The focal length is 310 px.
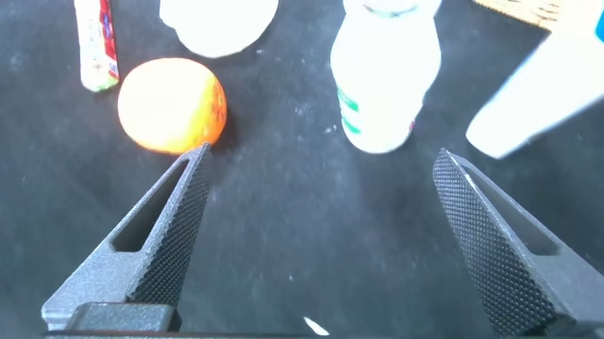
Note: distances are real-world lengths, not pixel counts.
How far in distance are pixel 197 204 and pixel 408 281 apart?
0.519 feet

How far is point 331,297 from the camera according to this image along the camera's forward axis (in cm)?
21.5

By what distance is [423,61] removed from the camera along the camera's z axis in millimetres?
132

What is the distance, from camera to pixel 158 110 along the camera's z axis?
8.21 inches

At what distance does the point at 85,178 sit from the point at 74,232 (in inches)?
1.93

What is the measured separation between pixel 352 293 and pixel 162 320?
0.168 meters

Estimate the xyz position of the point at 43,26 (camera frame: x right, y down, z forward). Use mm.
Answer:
(-286, -163, 338)

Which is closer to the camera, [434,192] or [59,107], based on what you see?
[434,192]

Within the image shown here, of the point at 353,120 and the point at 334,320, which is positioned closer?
the point at 353,120

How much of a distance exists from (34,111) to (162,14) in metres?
0.177

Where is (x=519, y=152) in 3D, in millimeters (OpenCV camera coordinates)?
(153, -14, 212)

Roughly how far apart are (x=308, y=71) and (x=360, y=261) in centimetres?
15.9

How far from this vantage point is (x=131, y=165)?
0.274 m

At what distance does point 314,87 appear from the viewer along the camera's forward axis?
25.5 cm

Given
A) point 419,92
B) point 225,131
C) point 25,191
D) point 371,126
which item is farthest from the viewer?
point 25,191

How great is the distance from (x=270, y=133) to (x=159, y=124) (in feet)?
0.278

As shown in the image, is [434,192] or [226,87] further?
[226,87]

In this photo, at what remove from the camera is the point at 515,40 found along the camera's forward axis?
23.0cm

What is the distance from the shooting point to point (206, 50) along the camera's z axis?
0.280 metres

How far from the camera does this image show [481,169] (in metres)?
0.214

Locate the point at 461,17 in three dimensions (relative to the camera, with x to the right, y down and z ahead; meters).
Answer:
(0.129, -0.125, 0.244)

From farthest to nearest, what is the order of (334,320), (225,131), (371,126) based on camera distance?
(225,131)
(334,320)
(371,126)

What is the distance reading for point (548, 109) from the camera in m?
0.133
